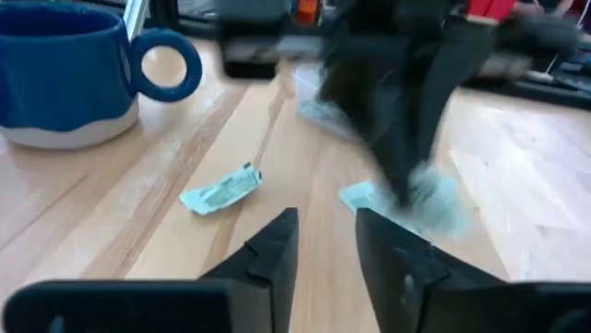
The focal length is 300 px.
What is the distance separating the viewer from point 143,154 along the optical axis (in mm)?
244

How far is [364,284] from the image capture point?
18.0cm

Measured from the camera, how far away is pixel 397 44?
14.1cm

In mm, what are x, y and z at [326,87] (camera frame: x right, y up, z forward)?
(15, 42, 155)

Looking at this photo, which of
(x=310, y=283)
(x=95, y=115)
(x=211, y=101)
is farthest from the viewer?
(x=211, y=101)

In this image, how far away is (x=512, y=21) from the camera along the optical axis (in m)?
0.15

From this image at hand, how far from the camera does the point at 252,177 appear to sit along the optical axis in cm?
22.6

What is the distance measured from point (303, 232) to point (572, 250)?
21.0cm

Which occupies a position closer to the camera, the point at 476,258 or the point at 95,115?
the point at 476,258

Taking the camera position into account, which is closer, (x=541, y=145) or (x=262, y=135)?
(x=262, y=135)

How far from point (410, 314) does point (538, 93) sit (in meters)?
0.58

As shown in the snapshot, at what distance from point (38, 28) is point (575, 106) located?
70.6cm

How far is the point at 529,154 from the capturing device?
0.34 m

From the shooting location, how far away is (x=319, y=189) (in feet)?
0.79

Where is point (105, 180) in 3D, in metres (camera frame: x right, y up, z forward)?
(-0.139, -0.009, 0.216)

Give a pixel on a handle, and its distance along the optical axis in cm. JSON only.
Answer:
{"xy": [192, 71], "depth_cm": 27.5}

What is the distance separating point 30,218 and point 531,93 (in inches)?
25.24

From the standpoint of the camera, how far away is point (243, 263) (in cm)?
6.5
